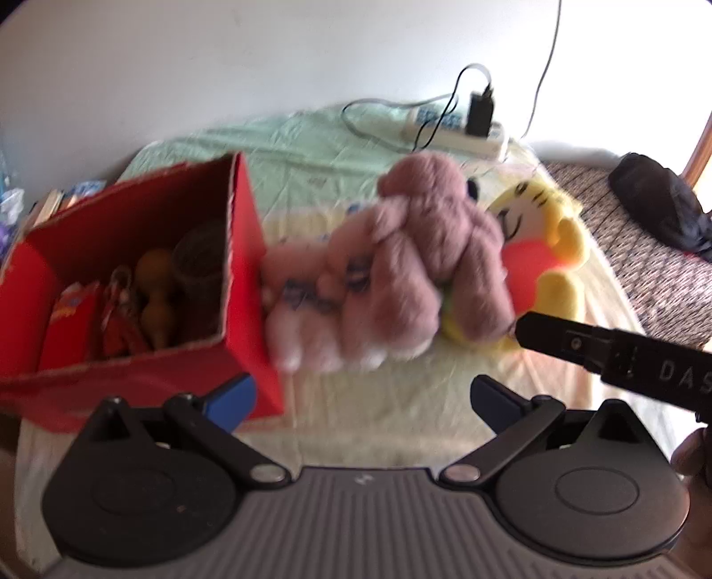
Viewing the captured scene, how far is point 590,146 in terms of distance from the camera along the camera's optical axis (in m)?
0.683

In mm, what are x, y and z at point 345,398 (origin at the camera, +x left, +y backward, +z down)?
(18, -258, 82)

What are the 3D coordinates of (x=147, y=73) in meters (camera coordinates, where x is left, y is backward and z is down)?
(0.427, -0.424, -0.430)

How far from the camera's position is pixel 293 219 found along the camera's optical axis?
0.368 metres

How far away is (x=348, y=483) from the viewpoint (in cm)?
5.8

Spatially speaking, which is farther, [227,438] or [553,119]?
[553,119]

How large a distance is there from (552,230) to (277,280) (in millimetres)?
226

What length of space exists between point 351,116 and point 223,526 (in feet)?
1.941

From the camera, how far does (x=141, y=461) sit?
0.175ft

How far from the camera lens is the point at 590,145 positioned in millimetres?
680

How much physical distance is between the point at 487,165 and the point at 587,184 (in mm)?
470

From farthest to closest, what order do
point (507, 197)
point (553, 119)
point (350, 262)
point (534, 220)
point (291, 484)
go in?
1. point (553, 119)
2. point (507, 197)
3. point (534, 220)
4. point (350, 262)
5. point (291, 484)

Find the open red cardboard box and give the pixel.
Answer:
(247, 250)

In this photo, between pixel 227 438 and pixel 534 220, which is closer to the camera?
pixel 227 438

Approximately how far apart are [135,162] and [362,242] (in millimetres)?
508

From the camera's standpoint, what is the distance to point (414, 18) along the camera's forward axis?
43.6cm

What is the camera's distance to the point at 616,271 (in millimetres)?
535

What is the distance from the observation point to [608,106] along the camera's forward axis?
0.572 meters
